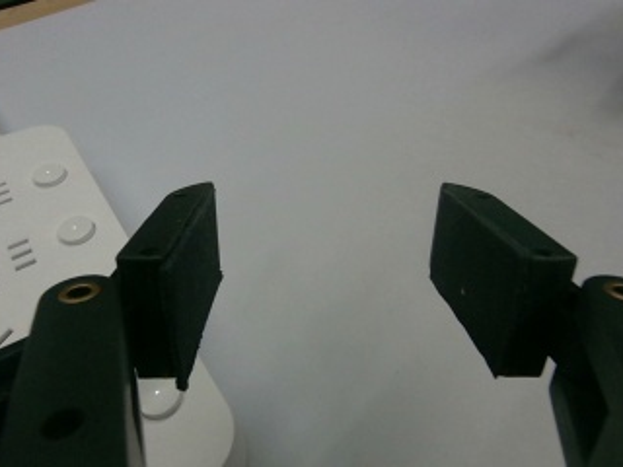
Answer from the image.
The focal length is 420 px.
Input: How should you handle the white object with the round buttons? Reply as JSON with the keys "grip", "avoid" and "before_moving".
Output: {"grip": "hold it by its smooth outer sides", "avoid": "pressing the round buttons or poking anything into the slots", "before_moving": "check whether a cord or plug is attached, since part of it is out of view"}
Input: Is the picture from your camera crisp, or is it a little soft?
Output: It is a little soft and grainy, with fairly dim, even lighting.
Input: How far back from the lens is the spot at pixel (182, 174) in centimeters? No need to be exact.
Output: 25cm.
Input: How much distance separates the camera from the power strip at (10, 242) in centimeters? No need to be exact.
Output: 17cm.
Input: How much distance separates the camera from the spot at pixel (176, 201) in centimeters? No need to be exact.
Output: 10cm.
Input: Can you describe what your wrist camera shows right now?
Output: My two dark gripper fingers are open over a plain, pale surface. On the left, partly behind one finger and cut off by the edge of the view, is a white object with rounded corners, round raised buttons and slots that looks like a power strip. A bit of brown edge shows in the top left corner, and there is nothing between my fingers.
